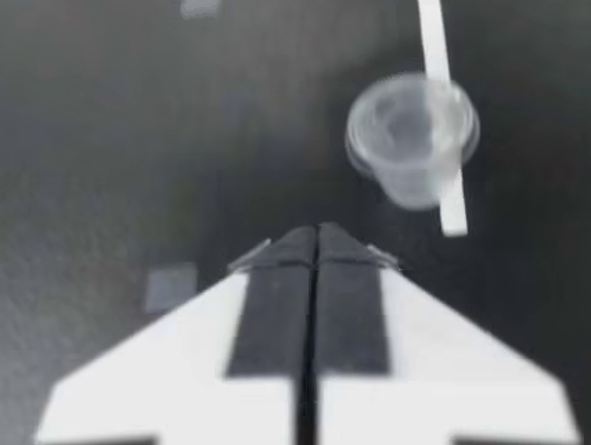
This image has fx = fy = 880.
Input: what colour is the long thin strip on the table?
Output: the strip is white.
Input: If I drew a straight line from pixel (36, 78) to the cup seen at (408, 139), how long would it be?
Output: 196 mm
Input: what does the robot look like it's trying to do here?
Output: probably reaching for the clear cup
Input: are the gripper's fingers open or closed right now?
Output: closed together
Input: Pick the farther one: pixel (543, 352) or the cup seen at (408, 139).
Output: the cup seen at (408, 139)
